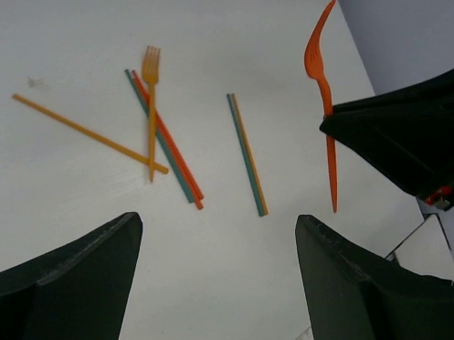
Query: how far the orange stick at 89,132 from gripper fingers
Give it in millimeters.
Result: 309 mm
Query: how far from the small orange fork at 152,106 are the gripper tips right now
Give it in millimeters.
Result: 332 mm
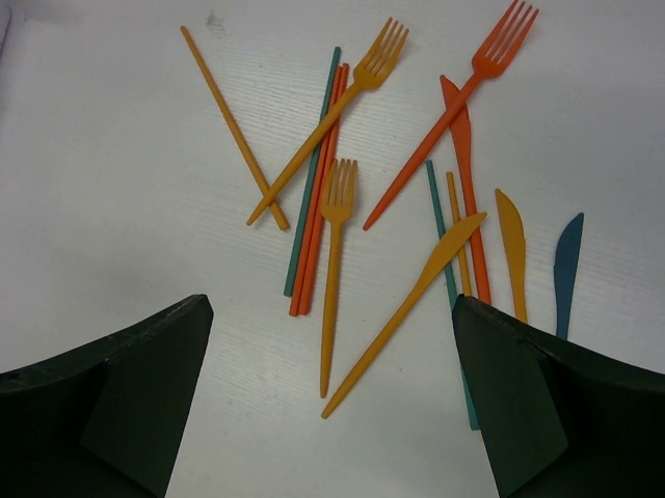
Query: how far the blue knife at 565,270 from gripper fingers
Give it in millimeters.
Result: 192 mm
